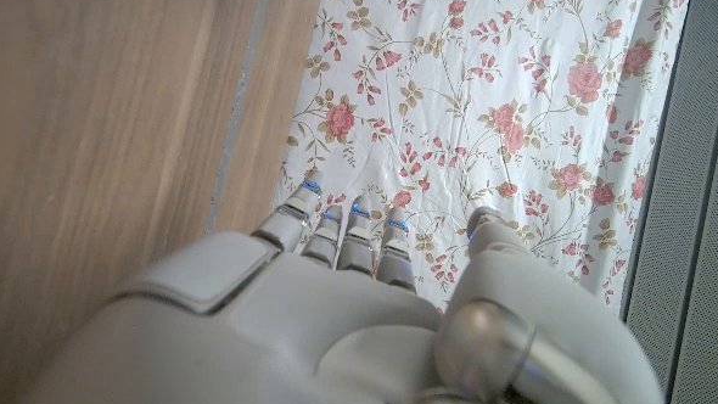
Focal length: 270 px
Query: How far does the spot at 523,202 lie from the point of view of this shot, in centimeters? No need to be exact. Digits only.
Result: 60
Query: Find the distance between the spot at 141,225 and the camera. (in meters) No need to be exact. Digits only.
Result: 0.16
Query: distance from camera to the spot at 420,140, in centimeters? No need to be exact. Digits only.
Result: 57
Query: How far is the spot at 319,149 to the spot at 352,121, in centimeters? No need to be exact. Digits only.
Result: 8
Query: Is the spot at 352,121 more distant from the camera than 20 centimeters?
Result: Yep.
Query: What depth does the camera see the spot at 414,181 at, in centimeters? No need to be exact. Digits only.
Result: 57
